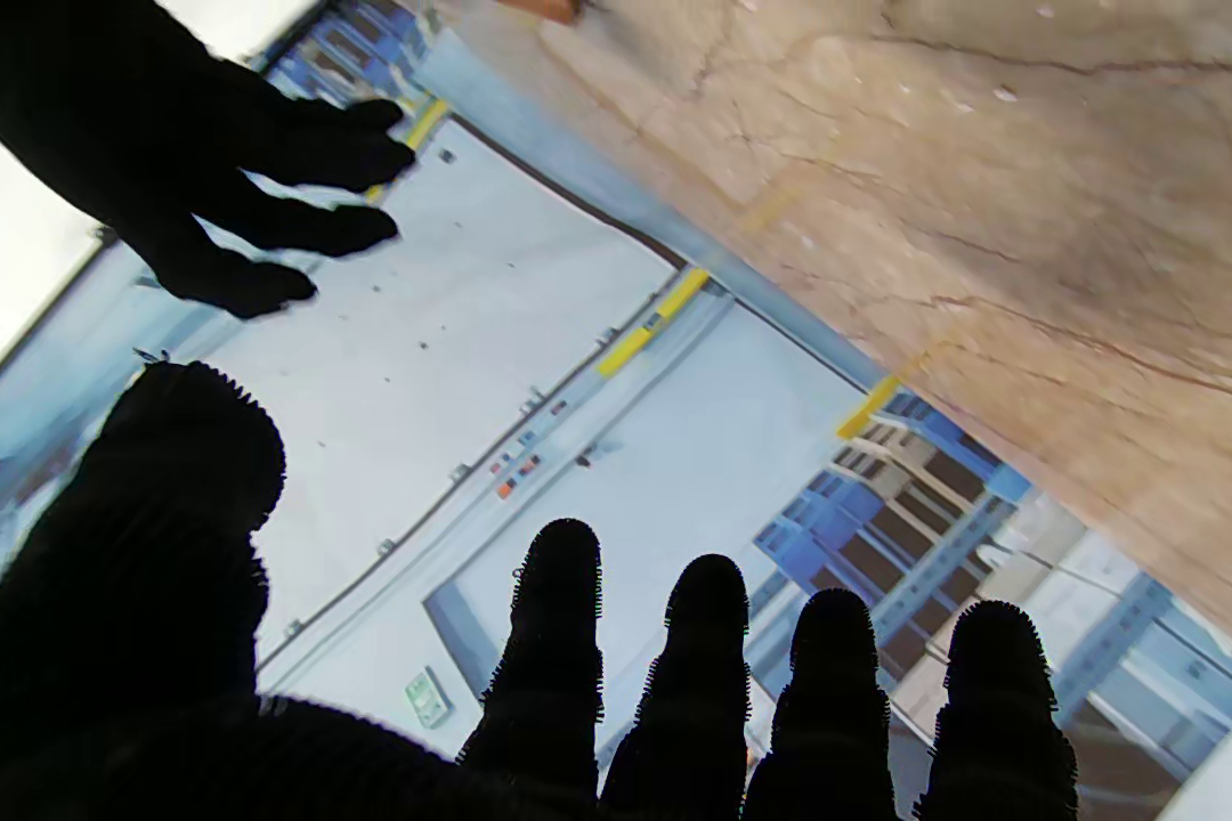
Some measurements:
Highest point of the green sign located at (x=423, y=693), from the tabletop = 45.5 cm
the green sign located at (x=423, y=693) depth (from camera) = 50.7 cm
